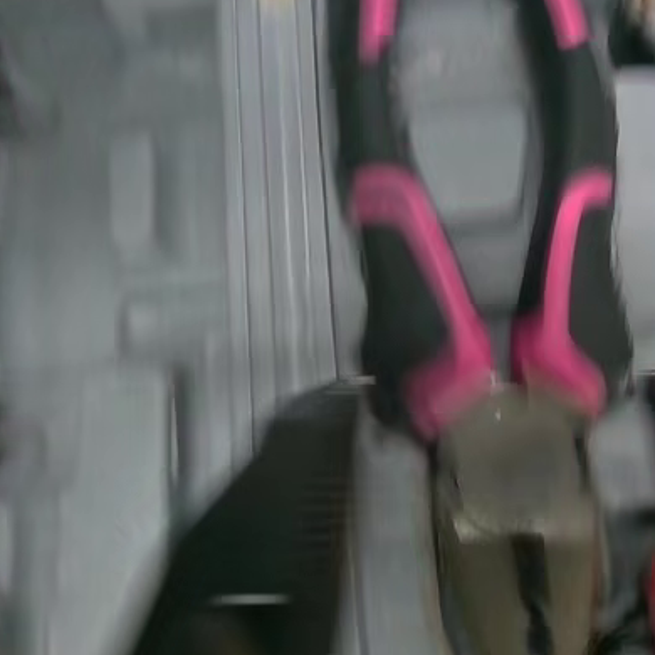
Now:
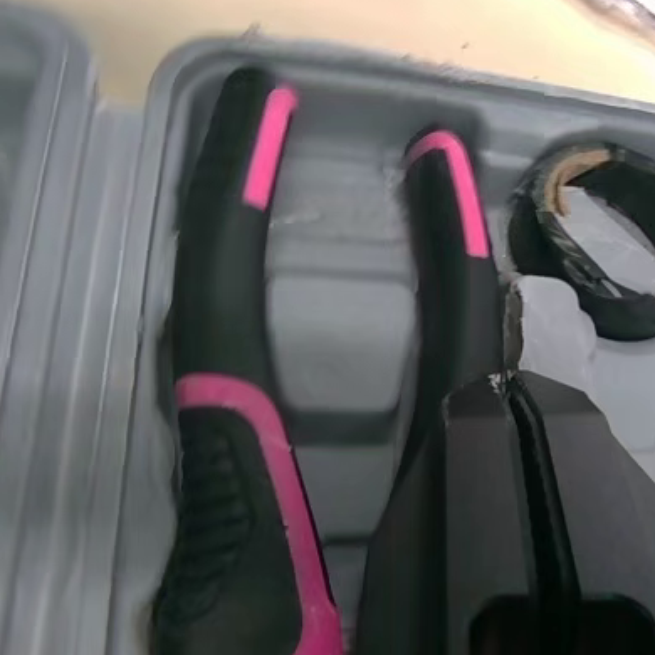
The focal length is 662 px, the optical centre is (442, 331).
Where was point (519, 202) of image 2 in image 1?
[612, 9]
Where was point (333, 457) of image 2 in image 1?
[476, 246]
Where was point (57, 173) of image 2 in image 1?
[245, 66]
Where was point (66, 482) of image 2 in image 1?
[295, 280]
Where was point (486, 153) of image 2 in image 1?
out of view
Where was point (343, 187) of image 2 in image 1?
[458, 31]
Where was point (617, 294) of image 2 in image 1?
out of view
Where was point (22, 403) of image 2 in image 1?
[258, 232]
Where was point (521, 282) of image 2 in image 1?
[612, 80]
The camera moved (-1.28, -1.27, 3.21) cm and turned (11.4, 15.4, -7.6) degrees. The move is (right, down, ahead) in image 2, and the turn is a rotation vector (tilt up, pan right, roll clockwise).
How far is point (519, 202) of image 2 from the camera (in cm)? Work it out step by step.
Same point in image 1: (612, 9)
Lens distortion: small
Without the rotation = (612, 9) rotated by (-11.4, -15.4, 7.6) degrees = (454, 179)
Shift in x = 454 - 519 = -65 px
Pixels from centre = 454 - 442 = 12 px
Depth = (focal length * move right - pixels from centre * move ahead) / shift = (662 * (-1.28) - 12 * 3.21) / (-65) = (-847.36 - 38.52) / (-65) = -885.88 / (-65) = 13.6 cm
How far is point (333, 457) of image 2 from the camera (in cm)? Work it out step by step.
Same point in image 1: (476, 246)
Lens distortion: small
Without the rotation = (476, 246) rotated by (-11.4, -15.4, 7.6) degrees = (298, 372)
Shift in y = 372 - 457 = -85 px
Pixels from centre = 372 - 331 = 41 px
Depth = (focal length * move down - pixels from centre * move ahead) / shift = (662 * (-1.27) - 41 * 3.21) / (-85) = (-840.74 - 131.61) / (-85) = -972.35 / (-85) = 11.4 cm
